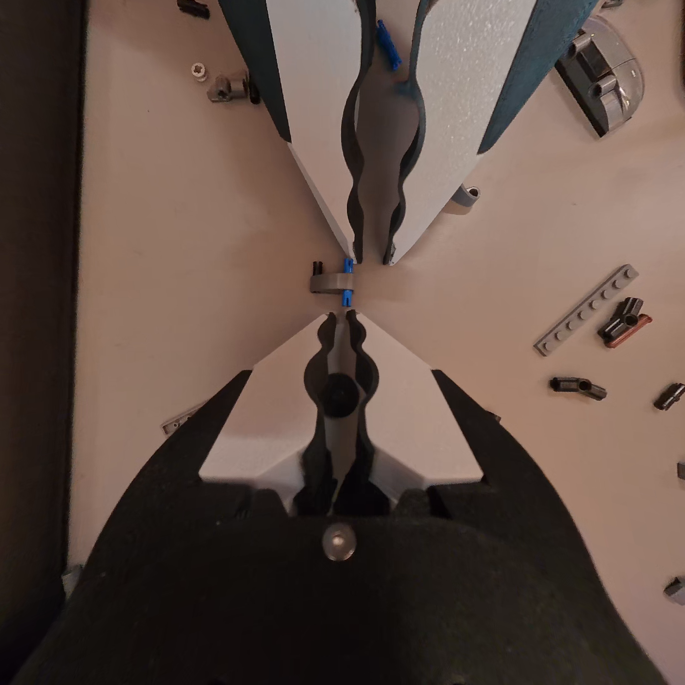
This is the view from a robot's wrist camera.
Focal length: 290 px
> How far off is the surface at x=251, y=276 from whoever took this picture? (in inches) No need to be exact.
About 6 inches
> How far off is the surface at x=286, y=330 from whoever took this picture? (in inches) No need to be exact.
About 6 inches
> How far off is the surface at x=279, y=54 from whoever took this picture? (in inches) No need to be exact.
About 3 inches
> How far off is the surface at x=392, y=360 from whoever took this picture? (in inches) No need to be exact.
About 4 inches
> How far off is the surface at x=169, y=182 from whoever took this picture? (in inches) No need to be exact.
About 6 inches
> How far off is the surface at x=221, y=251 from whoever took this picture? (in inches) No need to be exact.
About 6 inches
